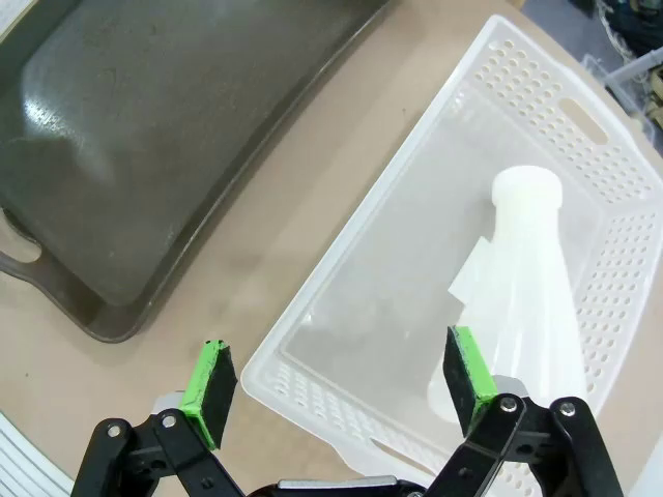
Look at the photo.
distance camera the surface at (602, 106)
Answer in cm. Answer: 21.9
Distance, the surface at (36, 108) to the surface at (602, 106)? Answer in cm. Answer: 45.3
I need to know: is the surface at (327, 352) nearer the camera than the surface at (510, 337) is? Answer: no
For the surface at (36, 108) and the surface at (544, 452), how much farther from the camera is the first? Answer in cm. Answer: 14.2
Can you tell how far the surface at (186, 120) is from the camera? Answer in cm. Answer: 24.4
